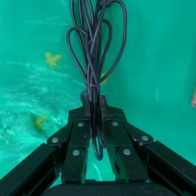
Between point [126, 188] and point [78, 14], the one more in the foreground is point [126, 188].
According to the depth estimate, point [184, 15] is 215 mm from the camera.
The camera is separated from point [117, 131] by 107 mm.
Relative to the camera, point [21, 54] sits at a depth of 151 mm.
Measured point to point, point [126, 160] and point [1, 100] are 123 mm apart.
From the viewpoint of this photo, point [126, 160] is 83 mm away.
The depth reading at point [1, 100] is 151 mm.
